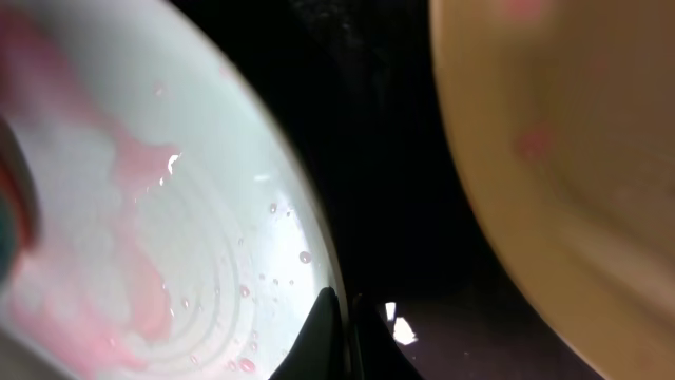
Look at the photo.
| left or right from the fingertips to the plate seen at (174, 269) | left |
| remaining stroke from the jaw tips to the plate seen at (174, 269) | 2 cm |
